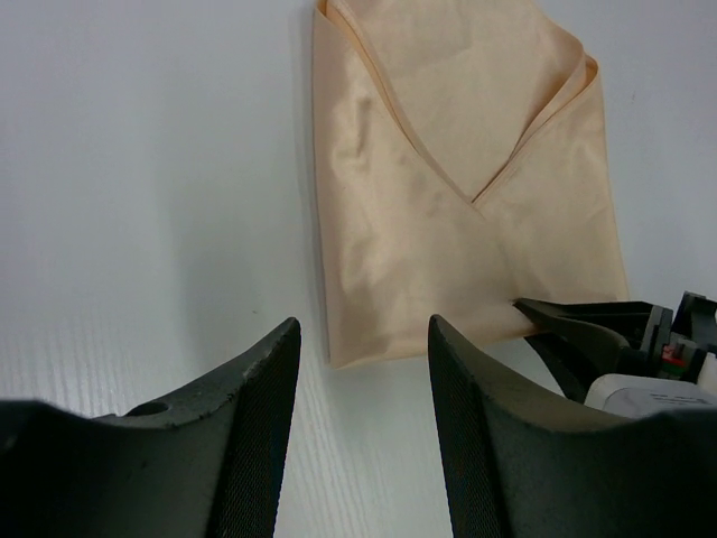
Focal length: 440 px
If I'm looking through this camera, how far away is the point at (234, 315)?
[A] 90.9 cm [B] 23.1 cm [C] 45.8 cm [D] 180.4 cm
B
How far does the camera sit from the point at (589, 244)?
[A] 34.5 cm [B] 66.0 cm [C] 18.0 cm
A
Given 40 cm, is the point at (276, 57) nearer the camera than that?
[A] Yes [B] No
A
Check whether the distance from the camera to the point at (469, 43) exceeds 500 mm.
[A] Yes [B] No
B
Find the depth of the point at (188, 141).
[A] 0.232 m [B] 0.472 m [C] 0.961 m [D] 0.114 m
A
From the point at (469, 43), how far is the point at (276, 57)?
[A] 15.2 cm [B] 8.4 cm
A
